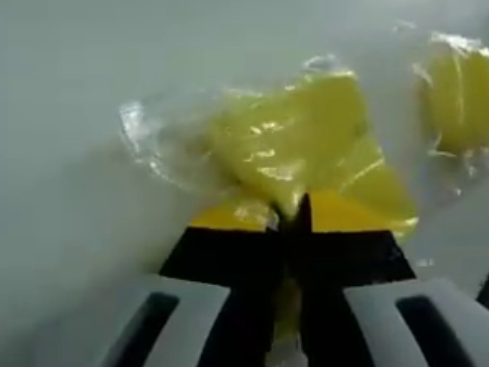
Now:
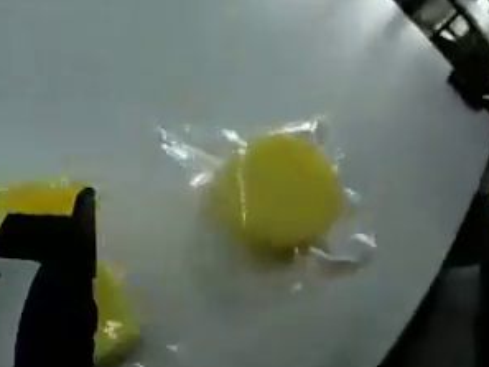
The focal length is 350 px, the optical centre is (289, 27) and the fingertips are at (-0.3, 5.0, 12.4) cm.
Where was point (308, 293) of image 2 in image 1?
[463, 198]
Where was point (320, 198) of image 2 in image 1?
out of view
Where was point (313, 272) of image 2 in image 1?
[464, 180]
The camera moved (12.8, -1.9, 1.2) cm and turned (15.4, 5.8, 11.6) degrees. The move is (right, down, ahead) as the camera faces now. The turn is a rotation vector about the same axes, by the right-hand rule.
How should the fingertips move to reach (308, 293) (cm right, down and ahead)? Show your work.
Same point in image 1: (463, 198)
Lens distortion: too large to triangulate
Depth: about 18.5 cm
Right of the camera: about 1.3 cm
Down from the camera: about 18.0 cm
Offset = (right, down, depth) - fingertips = (1.3, 18.0, 18.5) - (-0.3, 5.0, 12.4) = (1.6, 13.0, 6.1) cm
If I closed now, would that point be between the fingertips? no
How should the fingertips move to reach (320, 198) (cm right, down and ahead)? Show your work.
Same point in image 1: out of view, so can't triangulate
Depth: about 20.6 cm
Right of the camera: about 2.0 cm
Down from the camera: about 11.0 cm
Offset = (right, down, depth) - fingertips = (2.0, 11.0, 20.6) - (-0.3, 5.0, 12.4) = (2.3, 6.0, 8.2) cm
If I closed now, would that point be between the fingertips? no
